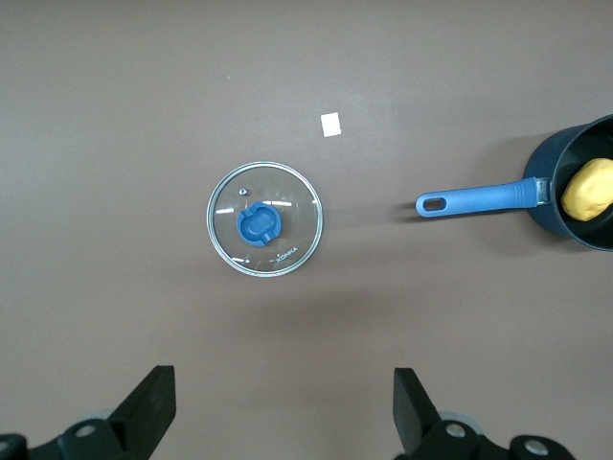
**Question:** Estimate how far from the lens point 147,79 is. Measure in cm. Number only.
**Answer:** 52.9

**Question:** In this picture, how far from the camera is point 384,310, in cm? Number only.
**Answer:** 56.6

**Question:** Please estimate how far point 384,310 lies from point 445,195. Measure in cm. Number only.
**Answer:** 20.6

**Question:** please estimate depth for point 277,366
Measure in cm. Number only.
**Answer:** 58.4

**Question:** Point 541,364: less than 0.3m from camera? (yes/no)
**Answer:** no

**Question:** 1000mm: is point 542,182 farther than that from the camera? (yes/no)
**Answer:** no

